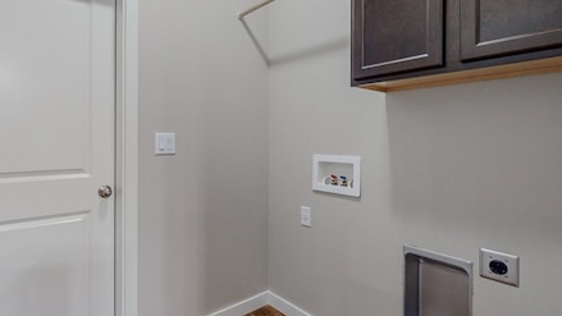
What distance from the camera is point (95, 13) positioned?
1.46m

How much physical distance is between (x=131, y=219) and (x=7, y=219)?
20.7 inches

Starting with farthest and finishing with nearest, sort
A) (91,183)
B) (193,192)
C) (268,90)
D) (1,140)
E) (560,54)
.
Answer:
(268,90), (193,192), (91,183), (1,140), (560,54)

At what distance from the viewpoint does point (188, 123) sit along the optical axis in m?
1.78

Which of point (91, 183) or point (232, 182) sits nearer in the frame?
point (91, 183)

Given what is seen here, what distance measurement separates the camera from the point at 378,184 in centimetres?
171

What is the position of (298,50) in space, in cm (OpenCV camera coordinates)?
(9, -66, 200)

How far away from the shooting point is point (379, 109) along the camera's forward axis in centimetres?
167

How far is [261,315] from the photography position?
2.16m

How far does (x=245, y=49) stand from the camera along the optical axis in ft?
6.71

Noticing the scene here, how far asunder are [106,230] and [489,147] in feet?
5.68

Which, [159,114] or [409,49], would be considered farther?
[159,114]

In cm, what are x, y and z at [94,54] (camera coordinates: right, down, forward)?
(-93, -52, 147)

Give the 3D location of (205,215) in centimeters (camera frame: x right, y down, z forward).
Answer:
(-46, 34, 191)

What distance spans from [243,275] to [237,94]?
1.17 m

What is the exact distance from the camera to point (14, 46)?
123cm

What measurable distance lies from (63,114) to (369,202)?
5.09 feet

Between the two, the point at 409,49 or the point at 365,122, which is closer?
the point at 409,49

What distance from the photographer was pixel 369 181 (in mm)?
1739

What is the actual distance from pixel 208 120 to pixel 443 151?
1.18 metres

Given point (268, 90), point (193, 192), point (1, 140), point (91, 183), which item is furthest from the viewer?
point (268, 90)

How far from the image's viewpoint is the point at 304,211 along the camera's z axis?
6.68 ft

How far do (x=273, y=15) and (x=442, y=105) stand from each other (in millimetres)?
1204
